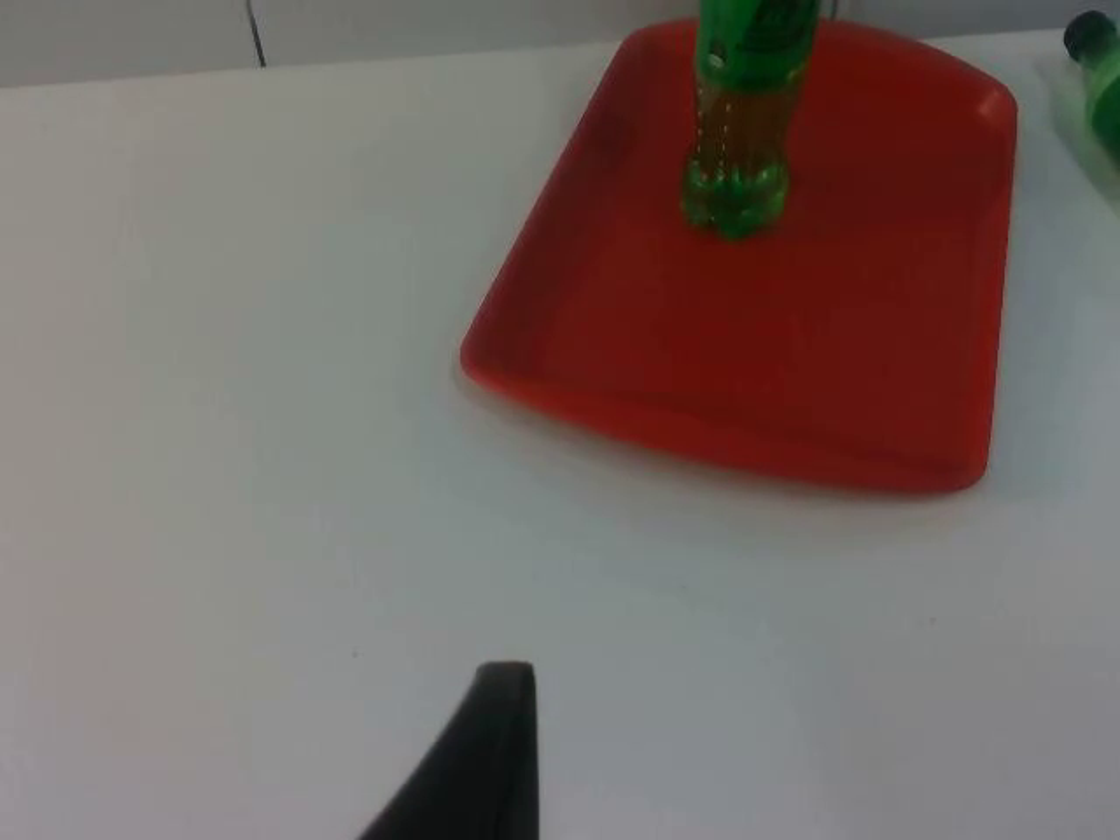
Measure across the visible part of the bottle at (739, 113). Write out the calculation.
Physical size ≈ 4.9 cm
Opposite edges: (697, 108), (790, 121)
Size in the image = sqrt((790 - 697)^2 + (121 - 108)^2) = 94 px
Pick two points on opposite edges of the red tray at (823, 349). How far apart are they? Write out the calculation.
Physical size ≈ 25.8 cm
Opposite edges: (533, 210), (1003, 277)
Size in the image = sqrt((1003 - 533)^2 + (277 - 210)^2) = 475 px
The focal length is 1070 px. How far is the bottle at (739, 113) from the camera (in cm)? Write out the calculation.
Distance from the camera = focal length * physical size / size in the image = 1070 * 4.9 / 94 = 55.8 cm
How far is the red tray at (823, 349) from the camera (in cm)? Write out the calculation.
Distance from the camera = focal length * physical size / size in the image = 1070 * 25.8 / 475 = 58.1 cm
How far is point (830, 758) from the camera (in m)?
0.415
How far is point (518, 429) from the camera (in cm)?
52.1
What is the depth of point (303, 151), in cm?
66.5
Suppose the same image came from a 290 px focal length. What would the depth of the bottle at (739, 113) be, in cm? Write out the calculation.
Distance from the camera = focal length * physical size / size in the image = 290 * 4.9 / 94 = 15.1 cm
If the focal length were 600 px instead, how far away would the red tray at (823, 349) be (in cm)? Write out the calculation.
Distance from the camera = focal length * physical size / size in the image = 600 * 25.8 / 475 = 32.6 cm
